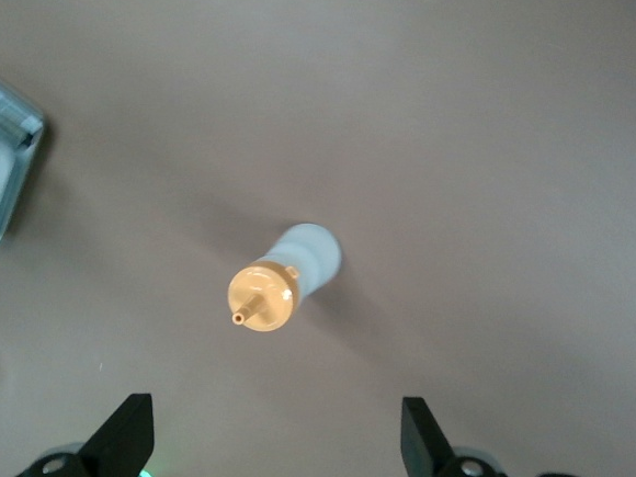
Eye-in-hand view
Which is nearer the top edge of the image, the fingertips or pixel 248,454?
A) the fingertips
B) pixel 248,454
A
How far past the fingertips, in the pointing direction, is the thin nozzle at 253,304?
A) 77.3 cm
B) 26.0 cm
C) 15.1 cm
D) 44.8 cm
C
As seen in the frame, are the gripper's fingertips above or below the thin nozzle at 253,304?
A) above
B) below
B
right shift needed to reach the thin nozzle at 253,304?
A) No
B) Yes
A
